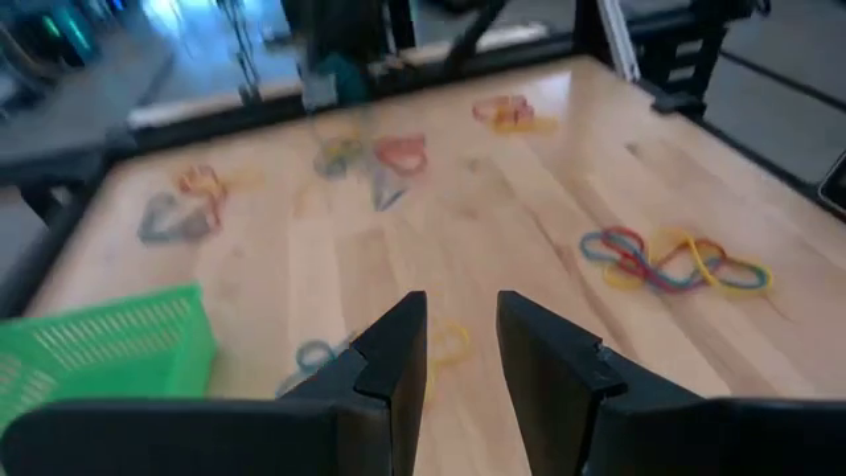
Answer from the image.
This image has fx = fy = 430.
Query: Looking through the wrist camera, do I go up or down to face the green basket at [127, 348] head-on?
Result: down
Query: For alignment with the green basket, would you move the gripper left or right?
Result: left
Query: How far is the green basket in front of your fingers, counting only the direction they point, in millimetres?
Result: 192 millimetres
